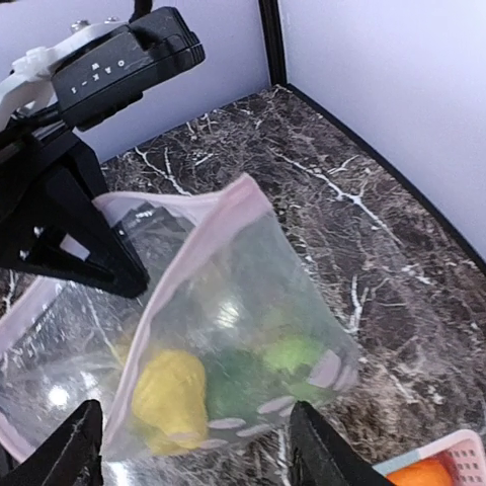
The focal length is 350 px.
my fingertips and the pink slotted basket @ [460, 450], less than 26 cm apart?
no
